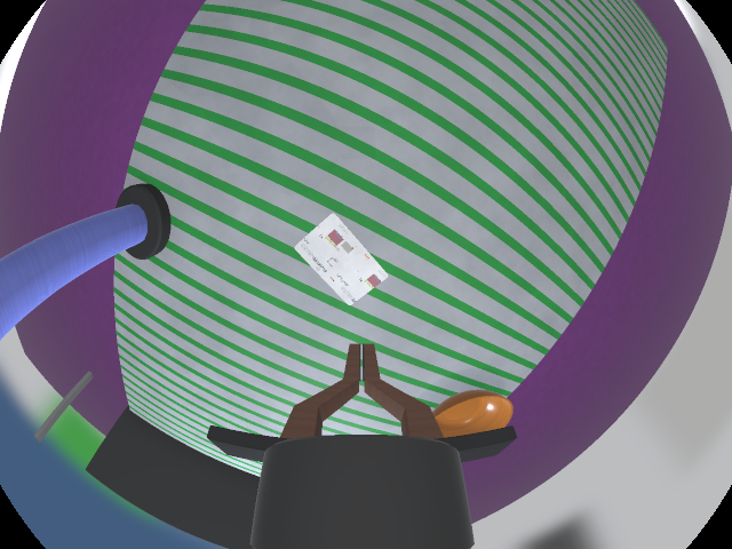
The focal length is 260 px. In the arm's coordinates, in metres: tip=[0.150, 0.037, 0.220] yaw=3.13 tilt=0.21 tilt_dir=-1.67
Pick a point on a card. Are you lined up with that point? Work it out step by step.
Card: at (341, 260)
Where the gripper would land: (359, 256)
Gap right in the image ≈ -0.018 m
Gap up in the image ≈ -0.004 m
Image right, in the arm's axes = (cos(yaw), sin(yaw)) = (cos(3.13), sin(3.13)) = (-1.000, 0.012)
Image up, in the arm's axes = (-sin(yaw), cos(yaw)) = (-0.012, -1.000)
Move = gap right · image right + gap up · image up = -0.018 · (-1.000, 0.012) + (-0.004) · (-0.012, -1.000) = (0.018, 0.004) m
New position = tip + move = (0.150, 0.037) + (0.018, 0.004) = (0.168, 0.041) m
Distance to move = √(0.018² + 0.004²) = 0.018 m
Lined up (within 0.02 m)? 0.018 < 0.02, so yes
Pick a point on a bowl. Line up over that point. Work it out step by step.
Bowl: at (472, 413)
Where the gripper would land: (359, 256)
Gap right in the image ≈ 0.180 m
Gap up in the image ≈ -0.258 m
Image right, in the arm's axes = (cos(yaw), sin(yaw)) = (cos(3.13), sin(3.13)) = (-1.000, 0.012)
Image up, in the arm's axes = (-sin(yaw), cos(yaw)) = (-0.012, -1.000)
Move = gap right · image right + gap up · image up = 0.180 · (-1.000, 0.012) + (-0.258) · (-0.012, -1.000) = (-0.177, 0.260) m
New position = tip + move = (0.150, 0.037) + (-0.177, 0.260) = (-0.027, 0.297) m
Distance to move = √((-0.177)² + 0.260²) = 0.315 m
Lined up to begin with (within 0.02 m)? 0.315 ≥ 0.02, so no
